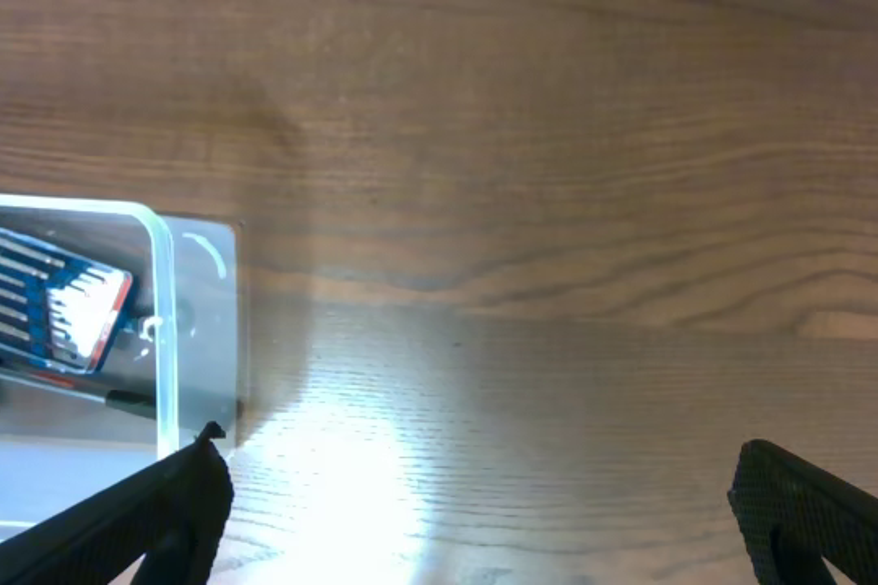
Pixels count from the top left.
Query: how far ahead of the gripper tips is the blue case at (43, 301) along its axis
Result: It's 235mm.
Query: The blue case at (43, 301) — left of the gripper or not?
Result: Yes.
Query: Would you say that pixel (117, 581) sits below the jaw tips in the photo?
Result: Yes.
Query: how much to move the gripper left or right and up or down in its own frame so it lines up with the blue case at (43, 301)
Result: Shift 286mm left and 78mm down.
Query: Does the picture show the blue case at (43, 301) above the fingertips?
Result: Yes.
